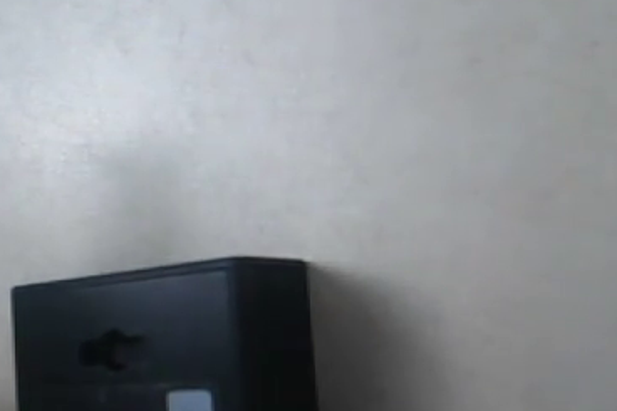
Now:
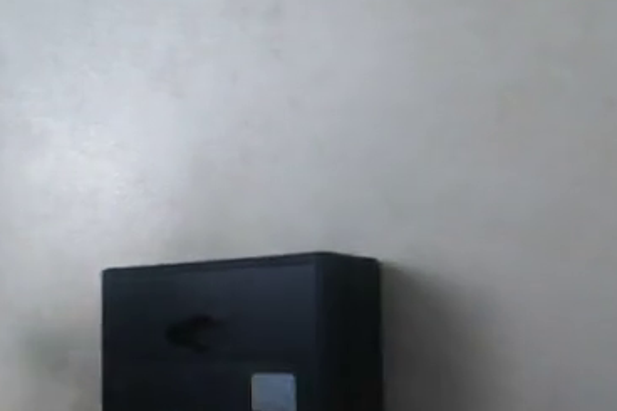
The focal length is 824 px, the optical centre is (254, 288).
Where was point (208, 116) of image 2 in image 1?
[156, 74]
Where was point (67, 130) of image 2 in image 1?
[9, 92]
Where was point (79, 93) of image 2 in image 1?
[21, 51]
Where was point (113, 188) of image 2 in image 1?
[56, 156]
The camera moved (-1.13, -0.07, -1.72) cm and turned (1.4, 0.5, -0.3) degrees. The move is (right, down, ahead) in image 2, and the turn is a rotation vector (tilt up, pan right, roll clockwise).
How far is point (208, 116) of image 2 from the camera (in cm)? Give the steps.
In image 1: (156, 74)
Lens distortion: small
With the camera's turn undone = (156, 74) rotated by (-1.4, -0.5, 0.3) degrees = (150, 95)
Disparity in x = 150 − 208 = -58 px
Pixels from centre = 150 − 254 = -104 px
Depth = (focal length × move right − pixels from centre × move ahead) / disparity = (824 × (-1.13) − (-104) × (-1.72)) / (-58) = (-931.12 − 178.88) / (-58) = -1110 / (-58) = 19.1 cm
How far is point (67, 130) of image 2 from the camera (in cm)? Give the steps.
In image 1: (9, 92)
Lens distortion: small
With the camera's turn undone = (9, 92) rotated by (-1.4, -0.5, 0.3) degrees = (4, 111)
Disparity in x = 4 − 67 = -63 px
Pixels from centre = 4 − 254 = -250 px
Depth = (focal length × move right − pixels from centre × move ahead) / disparity = (824 × (-1.13) − (-250) × (-1.72)) / (-63) = (-931.12 − 430) / (-63) = -1361.12 / (-63) = 21.6 cm
